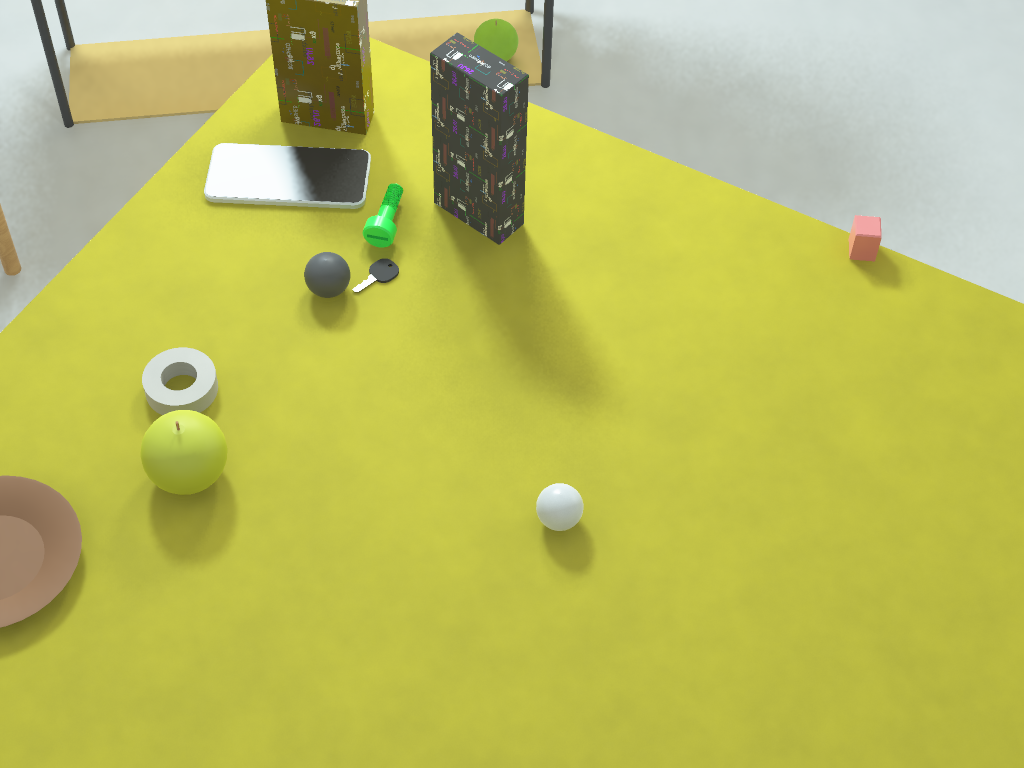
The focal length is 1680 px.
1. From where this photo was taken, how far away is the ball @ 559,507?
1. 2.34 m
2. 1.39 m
2. 1.39 m
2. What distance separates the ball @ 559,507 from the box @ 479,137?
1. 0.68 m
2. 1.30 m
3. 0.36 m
3. 0.36 m
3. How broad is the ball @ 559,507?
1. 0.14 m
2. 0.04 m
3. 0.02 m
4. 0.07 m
2. 0.04 m
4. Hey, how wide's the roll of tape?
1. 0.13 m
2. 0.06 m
2. 0.06 m
